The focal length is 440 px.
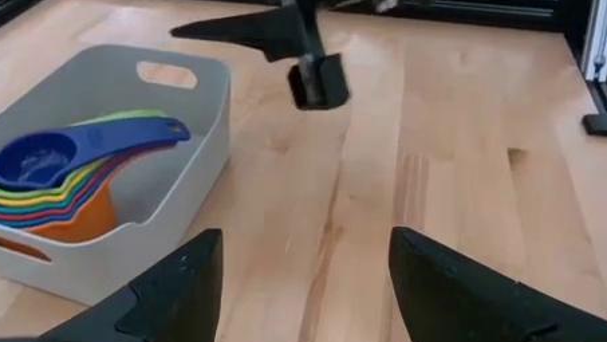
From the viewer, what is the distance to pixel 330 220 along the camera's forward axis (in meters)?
0.33

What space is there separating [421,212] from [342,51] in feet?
0.83

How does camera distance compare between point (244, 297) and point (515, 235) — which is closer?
point (244, 297)

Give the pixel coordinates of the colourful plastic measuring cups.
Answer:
[55, 181]

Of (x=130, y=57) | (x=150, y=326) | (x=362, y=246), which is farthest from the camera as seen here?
(x=130, y=57)

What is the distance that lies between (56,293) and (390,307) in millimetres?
214

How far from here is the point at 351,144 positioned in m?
0.40

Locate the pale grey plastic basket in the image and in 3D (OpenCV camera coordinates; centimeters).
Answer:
(207,149), at (-7.0, -1.5, 31.0)

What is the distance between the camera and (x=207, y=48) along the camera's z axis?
52.0cm

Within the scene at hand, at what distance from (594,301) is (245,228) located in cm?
23.2

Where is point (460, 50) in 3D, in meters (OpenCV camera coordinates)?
(0.183, -0.142, 0.529)

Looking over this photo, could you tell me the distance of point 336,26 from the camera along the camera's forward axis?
0.57 metres

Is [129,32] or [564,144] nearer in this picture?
[564,144]

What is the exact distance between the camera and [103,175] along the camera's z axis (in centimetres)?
27.2

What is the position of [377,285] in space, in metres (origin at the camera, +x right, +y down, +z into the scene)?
(0.048, 0.075, 0.288)

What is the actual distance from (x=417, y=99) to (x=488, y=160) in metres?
0.10

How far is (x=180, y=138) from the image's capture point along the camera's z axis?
0.31m

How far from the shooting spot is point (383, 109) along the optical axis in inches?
17.12

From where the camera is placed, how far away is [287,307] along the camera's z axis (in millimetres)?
273
